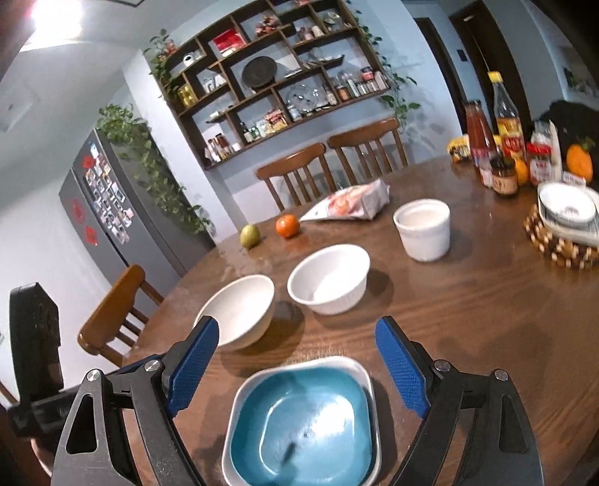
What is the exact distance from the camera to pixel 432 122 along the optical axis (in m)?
1.093

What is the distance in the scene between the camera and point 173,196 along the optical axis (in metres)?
1.282

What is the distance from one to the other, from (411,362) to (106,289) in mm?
2021

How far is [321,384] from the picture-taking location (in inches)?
7.55

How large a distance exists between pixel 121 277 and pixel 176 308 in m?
0.313

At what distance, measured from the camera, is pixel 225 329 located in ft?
1.087

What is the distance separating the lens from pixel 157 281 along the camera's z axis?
1295 mm

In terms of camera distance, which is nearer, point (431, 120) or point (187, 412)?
point (187, 412)

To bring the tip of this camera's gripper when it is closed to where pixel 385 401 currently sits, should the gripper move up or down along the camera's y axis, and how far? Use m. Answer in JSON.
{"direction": "down", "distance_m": 0.092}

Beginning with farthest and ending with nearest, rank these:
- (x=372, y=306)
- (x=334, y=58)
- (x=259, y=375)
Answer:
(x=334, y=58)
(x=372, y=306)
(x=259, y=375)

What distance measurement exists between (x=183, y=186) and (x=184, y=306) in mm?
997

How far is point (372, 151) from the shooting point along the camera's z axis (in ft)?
3.726

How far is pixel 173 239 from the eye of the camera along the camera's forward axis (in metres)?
1.260

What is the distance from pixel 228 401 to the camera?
0.231 meters

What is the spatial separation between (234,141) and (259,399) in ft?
4.850

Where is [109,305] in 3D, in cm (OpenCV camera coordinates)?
(-55.7, 14.7, 51.0)

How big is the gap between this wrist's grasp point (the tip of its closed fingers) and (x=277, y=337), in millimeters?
183

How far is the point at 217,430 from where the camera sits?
0.198 m

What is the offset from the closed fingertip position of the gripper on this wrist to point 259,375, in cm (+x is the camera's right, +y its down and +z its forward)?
(-4.1, 9.0, 9.1)

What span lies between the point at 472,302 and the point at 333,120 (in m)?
1.314

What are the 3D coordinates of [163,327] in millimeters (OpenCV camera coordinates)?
(-317, 169, 465)

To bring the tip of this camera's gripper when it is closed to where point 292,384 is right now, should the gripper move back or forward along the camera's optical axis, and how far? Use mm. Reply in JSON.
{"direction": "forward", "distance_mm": 73}

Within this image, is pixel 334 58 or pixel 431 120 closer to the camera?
pixel 334 58

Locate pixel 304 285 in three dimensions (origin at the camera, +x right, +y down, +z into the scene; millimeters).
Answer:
(11, 41, 321)

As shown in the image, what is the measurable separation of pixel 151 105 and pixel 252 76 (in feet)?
2.254

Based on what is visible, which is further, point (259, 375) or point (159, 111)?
point (159, 111)

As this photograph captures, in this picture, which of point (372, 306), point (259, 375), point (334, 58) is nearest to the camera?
point (259, 375)
